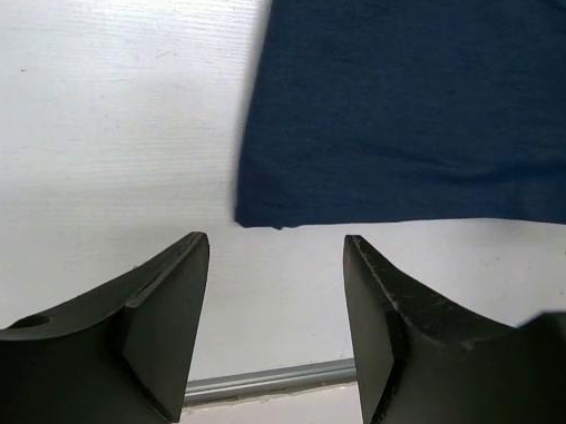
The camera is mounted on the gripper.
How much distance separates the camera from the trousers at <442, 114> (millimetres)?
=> 405 millimetres.
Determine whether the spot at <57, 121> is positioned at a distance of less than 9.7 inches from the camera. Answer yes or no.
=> No.
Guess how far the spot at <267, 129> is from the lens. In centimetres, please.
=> 36.7 centimetres.
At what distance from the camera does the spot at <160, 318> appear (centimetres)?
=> 10.0 centimetres.
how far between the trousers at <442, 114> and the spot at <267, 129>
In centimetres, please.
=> 16.9 centimetres.
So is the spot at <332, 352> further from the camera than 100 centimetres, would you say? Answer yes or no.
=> No.
